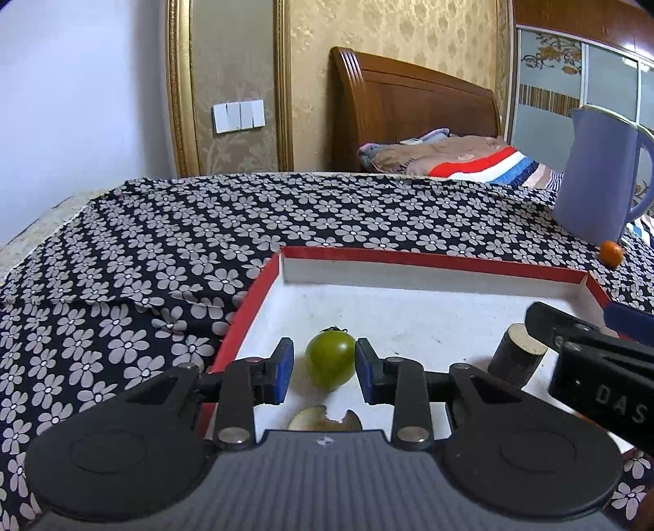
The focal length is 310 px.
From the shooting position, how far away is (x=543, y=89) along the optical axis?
7.368ft

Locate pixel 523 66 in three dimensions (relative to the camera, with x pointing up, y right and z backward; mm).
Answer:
(2326, 2253, -2302)

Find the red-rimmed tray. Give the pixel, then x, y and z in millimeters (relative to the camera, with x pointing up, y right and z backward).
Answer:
(429, 262), at (9, 89, -250)

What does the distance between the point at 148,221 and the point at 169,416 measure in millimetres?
420

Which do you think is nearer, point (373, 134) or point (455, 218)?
point (455, 218)

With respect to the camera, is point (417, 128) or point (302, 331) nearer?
point (302, 331)

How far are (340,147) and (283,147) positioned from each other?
273 mm

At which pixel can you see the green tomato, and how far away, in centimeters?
[330, 359], 15.6 centimeters

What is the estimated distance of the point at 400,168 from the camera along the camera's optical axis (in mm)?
986

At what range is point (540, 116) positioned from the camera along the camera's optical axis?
236.3 centimetres

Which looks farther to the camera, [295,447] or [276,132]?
[276,132]

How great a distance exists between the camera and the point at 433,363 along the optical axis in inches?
7.82

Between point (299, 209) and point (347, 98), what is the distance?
33.57 inches

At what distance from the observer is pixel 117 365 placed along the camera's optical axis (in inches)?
7.47

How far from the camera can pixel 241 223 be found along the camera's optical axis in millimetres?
385

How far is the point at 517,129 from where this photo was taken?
263.6cm

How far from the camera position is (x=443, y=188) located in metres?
0.496

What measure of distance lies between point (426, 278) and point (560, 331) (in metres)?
0.140

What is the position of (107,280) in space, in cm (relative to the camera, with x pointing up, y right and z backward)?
(-0.9, -24.3, -28.1)
